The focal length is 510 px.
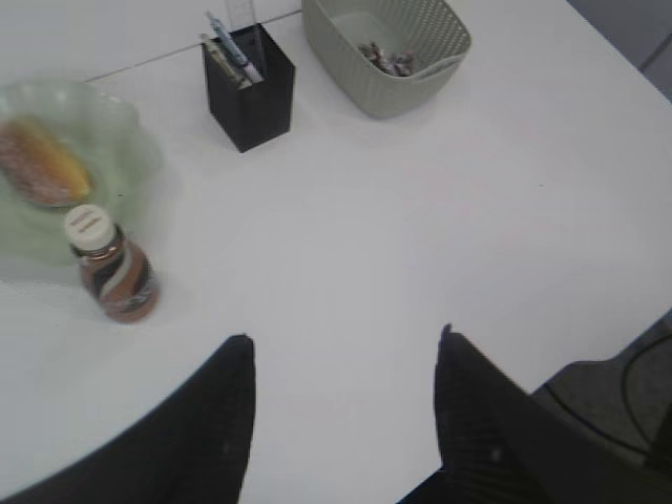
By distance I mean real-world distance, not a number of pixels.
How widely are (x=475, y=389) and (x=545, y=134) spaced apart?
0.68 m

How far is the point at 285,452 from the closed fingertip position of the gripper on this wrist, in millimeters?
400

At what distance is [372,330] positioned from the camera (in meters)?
0.54

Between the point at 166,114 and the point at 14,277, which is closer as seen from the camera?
the point at 14,277

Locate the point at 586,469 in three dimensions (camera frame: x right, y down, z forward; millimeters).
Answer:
(33, 31, 69)

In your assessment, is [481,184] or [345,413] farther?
[481,184]

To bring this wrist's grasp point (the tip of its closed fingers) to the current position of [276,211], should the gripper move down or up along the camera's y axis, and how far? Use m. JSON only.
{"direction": "up", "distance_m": 0.058}

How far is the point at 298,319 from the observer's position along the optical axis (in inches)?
21.09

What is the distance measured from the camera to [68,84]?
550mm

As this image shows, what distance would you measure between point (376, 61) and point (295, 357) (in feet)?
1.30

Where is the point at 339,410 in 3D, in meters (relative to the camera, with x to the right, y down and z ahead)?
(0.003, 0.170, 0.504)

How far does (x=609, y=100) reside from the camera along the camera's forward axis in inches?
29.60

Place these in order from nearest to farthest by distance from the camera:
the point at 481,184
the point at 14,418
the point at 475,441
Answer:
the point at 475,441
the point at 14,418
the point at 481,184

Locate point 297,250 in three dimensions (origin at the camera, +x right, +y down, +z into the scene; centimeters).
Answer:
(-4.3, 1.7, 56.9)

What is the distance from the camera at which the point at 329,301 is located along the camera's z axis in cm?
54.9

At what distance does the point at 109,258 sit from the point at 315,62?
41.2 cm

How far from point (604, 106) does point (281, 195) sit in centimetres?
49.0

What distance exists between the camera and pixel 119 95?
617 mm

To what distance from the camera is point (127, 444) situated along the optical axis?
7.5 cm

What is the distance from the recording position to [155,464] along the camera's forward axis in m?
0.07

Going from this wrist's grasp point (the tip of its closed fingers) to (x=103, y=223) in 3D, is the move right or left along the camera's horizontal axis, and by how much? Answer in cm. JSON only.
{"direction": "left", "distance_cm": 17.1}

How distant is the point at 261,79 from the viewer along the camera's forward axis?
1.895ft

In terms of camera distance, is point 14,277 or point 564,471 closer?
point 564,471

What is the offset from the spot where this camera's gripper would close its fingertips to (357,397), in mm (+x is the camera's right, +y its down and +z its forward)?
(18, 129, 391)

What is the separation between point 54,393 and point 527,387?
46.2 centimetres

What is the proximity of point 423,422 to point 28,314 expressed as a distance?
0.39 metres

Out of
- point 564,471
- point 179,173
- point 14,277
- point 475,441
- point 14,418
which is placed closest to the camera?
point 564,471
